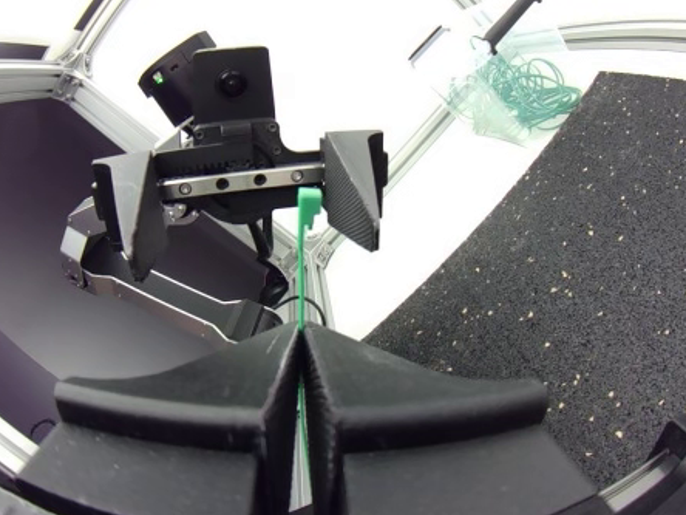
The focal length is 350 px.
### Let me know the depth of the spot at (597, 306).
0.239 metres

### Let me know the depth of the spot at (594, 229).
0.280 metres

### Let me know the depth of the spot at (400, 351).
0.411 metres

### Let me know the depth of the spot at (462, 313).
0.372 metres

### Let me know the depth of the spot at (291, 226).
0.811 metres

